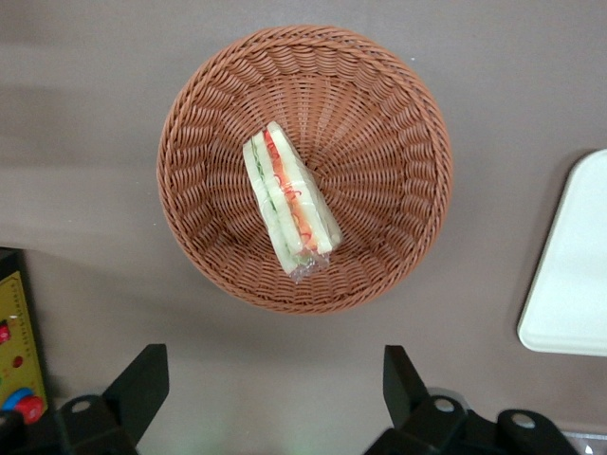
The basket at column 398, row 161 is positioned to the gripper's right.
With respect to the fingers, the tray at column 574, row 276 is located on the right.
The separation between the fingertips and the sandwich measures 19 cm.
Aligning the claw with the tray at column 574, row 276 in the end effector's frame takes 35 cm to the right and 5 cm down.
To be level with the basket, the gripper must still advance 25 cm.
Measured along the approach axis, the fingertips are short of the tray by 28 cm.
